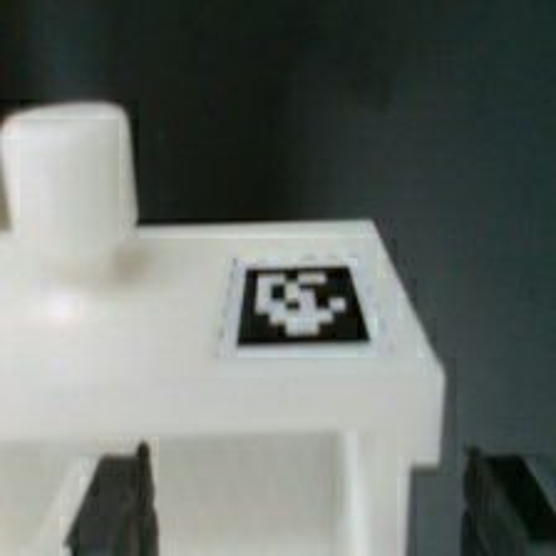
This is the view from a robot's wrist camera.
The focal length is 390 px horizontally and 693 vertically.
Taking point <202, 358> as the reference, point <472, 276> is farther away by 9cm.
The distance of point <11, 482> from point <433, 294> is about 14cm.
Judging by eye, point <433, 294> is 15cm from the camera.
